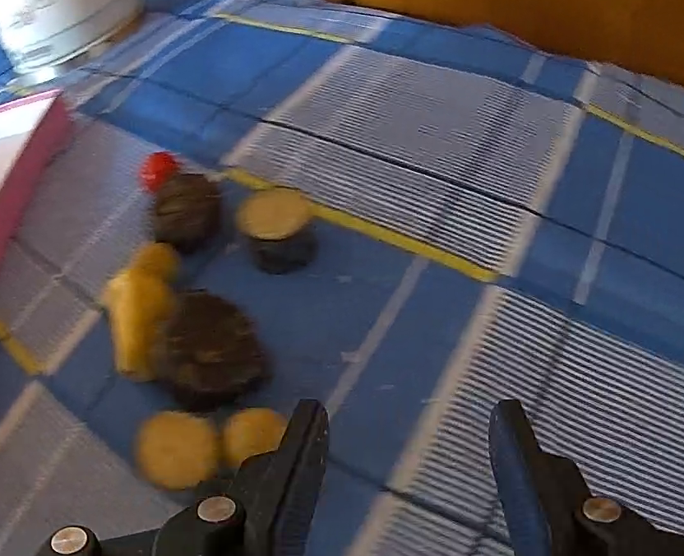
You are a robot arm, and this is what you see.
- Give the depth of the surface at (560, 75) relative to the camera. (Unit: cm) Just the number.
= 30.8
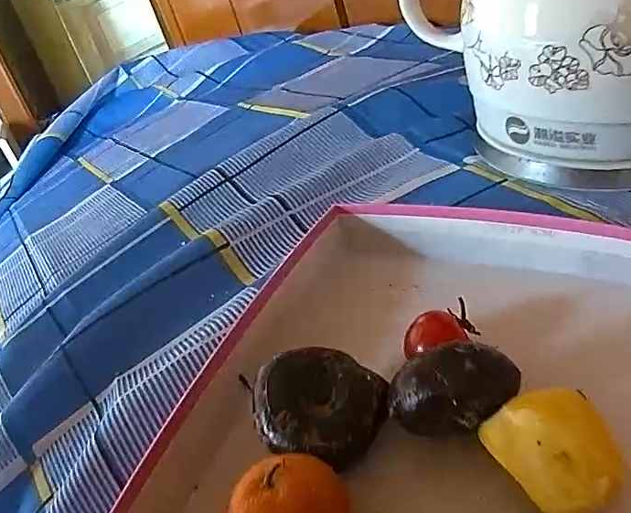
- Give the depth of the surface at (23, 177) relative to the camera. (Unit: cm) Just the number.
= 69.0
